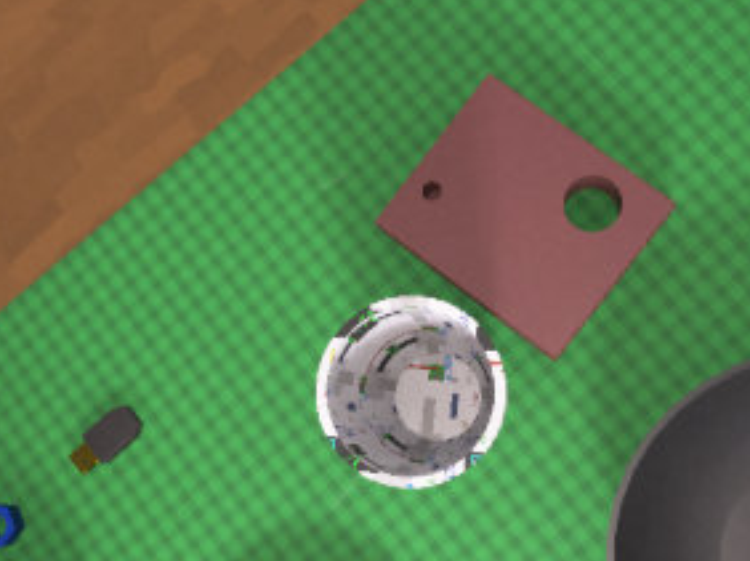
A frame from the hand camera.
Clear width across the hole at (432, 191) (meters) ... 0.009
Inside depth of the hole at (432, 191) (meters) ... 0.017
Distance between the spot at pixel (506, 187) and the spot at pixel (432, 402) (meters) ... 0.104
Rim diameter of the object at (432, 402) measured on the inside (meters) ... 0.064
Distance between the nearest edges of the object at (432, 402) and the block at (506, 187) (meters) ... 0.016
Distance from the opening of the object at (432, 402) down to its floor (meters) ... 0.090
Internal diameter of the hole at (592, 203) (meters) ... 0.026
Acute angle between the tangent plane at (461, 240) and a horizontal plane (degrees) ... 0
